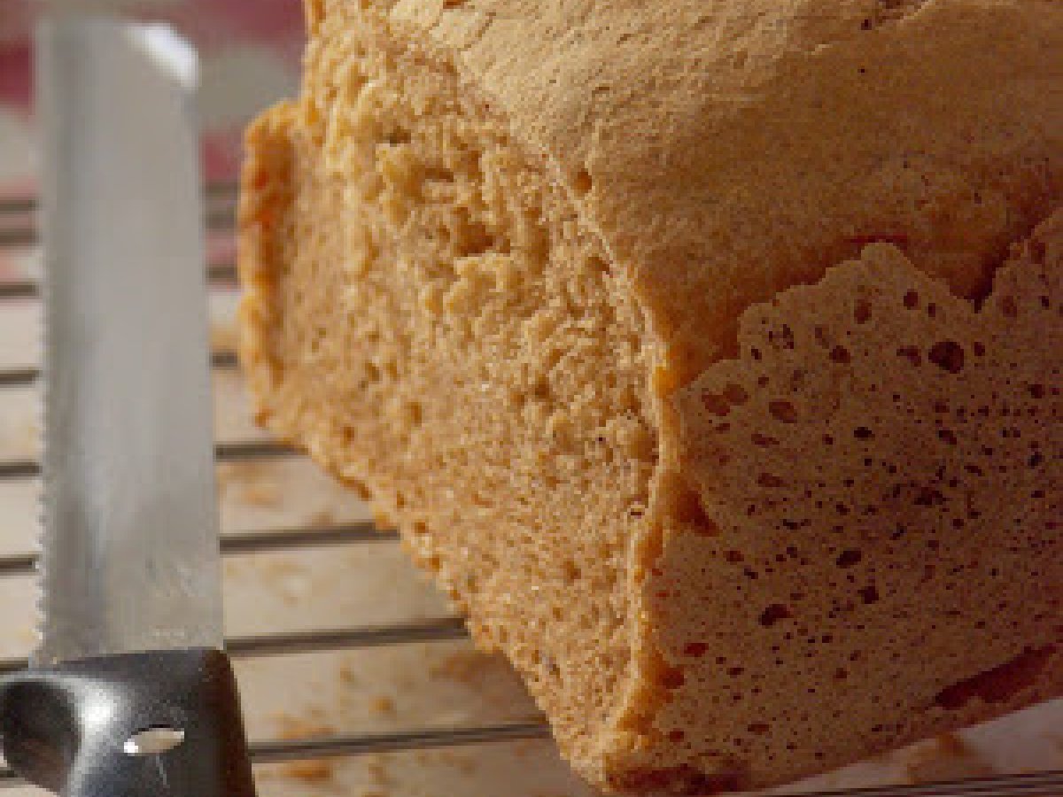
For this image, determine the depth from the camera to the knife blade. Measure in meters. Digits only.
0.605
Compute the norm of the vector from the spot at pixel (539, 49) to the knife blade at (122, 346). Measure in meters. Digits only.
0.125
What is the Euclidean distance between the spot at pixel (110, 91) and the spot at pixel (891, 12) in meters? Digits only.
0.203
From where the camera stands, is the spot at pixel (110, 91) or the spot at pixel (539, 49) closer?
spot at pixel (539, 49)
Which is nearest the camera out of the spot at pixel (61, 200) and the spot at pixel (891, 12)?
spot at pixel (891, 12)
